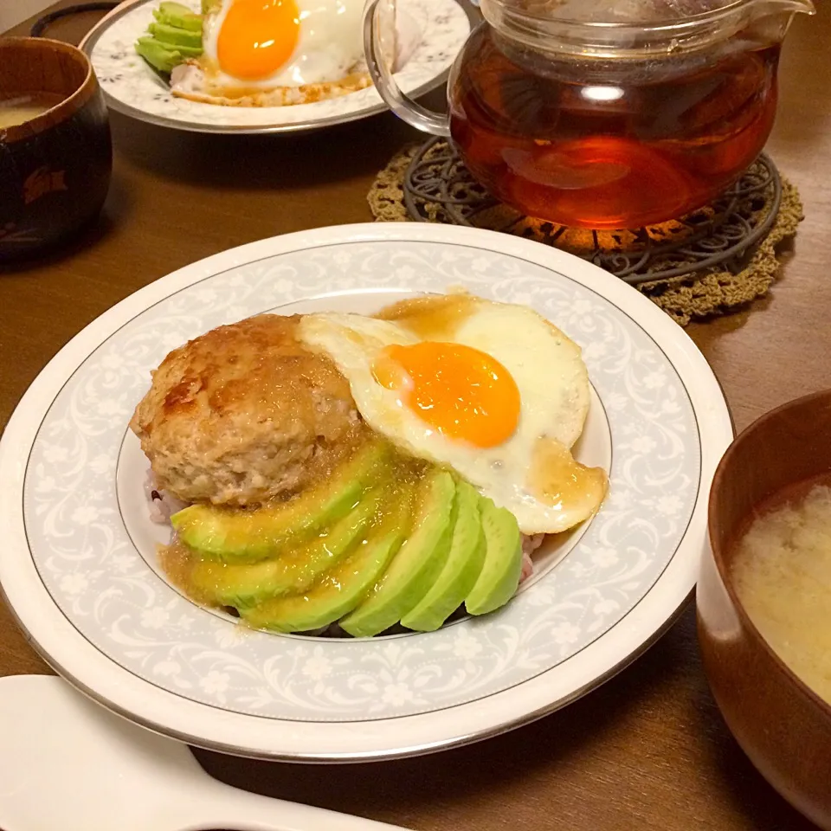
(1) How much distance lies between the hamburger steak patty at pixel (246, 415) and the brown tea in pot at pixel (609, 129), point to point?
Solution: 19.8cm.
(2) Please report the distance between the lens and the brown tea in pot at pixel (609, 129).
Solution: 53.1cm.
(3) Pixel (243, 686) from the sliced avocado at pixel (280, 516), distance?
Solution: 6.4cm.
(4) Could you figure out which of the sliced avocado at pixel (280, 516) and pixel (114, 209) is farther away?
Solution: Pixel (114, 209).
(5) Guess how far the hamburger steak patty at pixel (246, 415) is from the lens.
Solution: 44.7cm.
